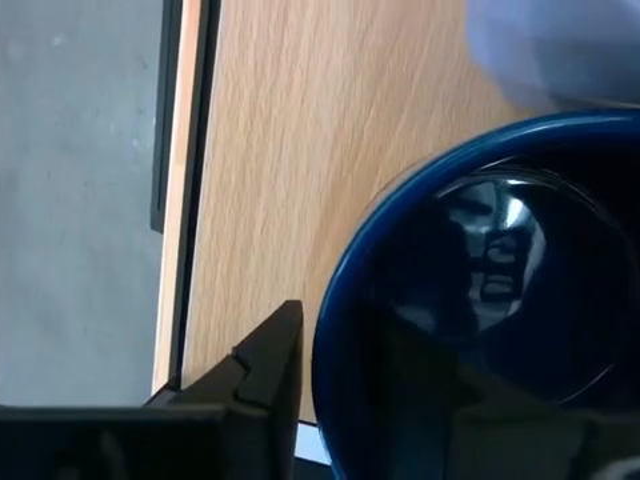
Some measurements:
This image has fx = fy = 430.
Q: Checking: how far is the point at [220, 91] from my camera right now?
A: The camera is 17.6 centimetres from the point at [220, 91].
Q: Distance from camera: which is greater, the dark blue mug at [490, 282] or the point at [278, 259]?
A: The point at [278, 259] is the more distant one.
Q: Tell me whether the point at [208, 264] is closer to the camera than the point at [552, 202]. True or false?
A: False.
Q: The point at [371, 107] or the point at [52, 360]: which one is farther away from the camera?
A: The point at [52, 360], I'd say.
